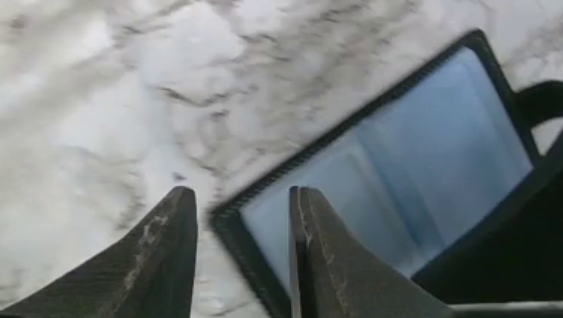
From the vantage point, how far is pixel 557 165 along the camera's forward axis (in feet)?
0.730

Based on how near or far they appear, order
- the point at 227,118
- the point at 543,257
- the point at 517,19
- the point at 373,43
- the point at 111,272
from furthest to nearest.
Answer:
1. the point at 517,19
2. the point at 373,43
3. the point at 227,118
4. the point at 543,257
5. the point at 111,272

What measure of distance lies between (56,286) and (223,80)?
18.5 centimetres

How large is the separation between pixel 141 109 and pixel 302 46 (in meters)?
0.074

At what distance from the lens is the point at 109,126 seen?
25.3 centimetres

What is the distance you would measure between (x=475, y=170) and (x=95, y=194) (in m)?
0.172

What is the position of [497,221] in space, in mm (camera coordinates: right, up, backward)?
(78, -22, -238)

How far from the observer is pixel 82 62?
24.6 centimetres

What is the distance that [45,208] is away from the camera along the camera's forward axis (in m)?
0.249

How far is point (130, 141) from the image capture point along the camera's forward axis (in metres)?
0.257

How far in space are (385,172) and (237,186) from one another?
65 mm

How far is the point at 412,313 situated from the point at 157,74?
0.650 feet

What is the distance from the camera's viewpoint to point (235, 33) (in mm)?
267

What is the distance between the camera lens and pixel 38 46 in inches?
9.45

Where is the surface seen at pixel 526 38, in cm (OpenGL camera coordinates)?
(12.2, 6.1, -32.2)

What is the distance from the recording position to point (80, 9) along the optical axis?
243 mm

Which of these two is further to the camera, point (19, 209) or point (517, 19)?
point (517, 19)

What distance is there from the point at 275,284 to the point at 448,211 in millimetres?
88

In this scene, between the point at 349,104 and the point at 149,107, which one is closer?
the point at 149,107

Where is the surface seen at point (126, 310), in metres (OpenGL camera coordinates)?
(-0.019, -0.018, -0.080)

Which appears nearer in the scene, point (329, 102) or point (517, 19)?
point (329, 102)

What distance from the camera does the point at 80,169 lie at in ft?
0.825

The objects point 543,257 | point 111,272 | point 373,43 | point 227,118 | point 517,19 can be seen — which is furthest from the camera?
point 517,19
